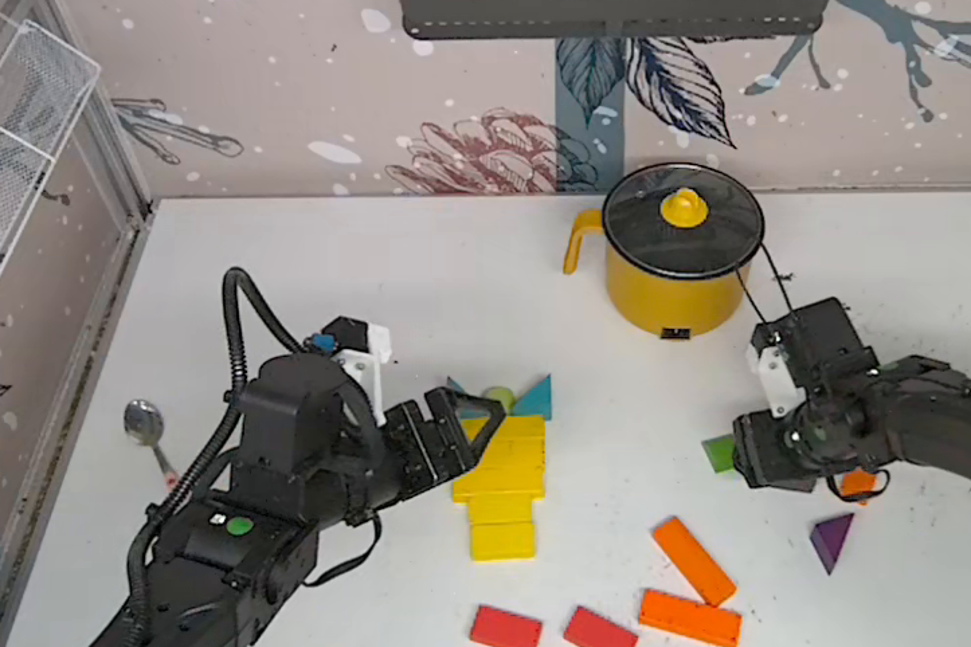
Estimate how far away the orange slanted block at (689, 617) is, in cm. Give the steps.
Physical size ≈ 9.2 cm
Edge pixels: (639, 601), (739, 633)
Size in the image = √((739 - 639)² + (633 - 601)²) = 105 px
Focal length ≈ 980 px
Distance from the camera = focal length · physical size / size in the image = 980 · 9.2 / 105 = 85.9 cm
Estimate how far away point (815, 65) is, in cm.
114.4
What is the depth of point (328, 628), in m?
0.883
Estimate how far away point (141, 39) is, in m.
1.093
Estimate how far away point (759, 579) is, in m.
0.911
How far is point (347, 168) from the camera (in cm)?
124.1
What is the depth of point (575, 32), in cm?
110.0
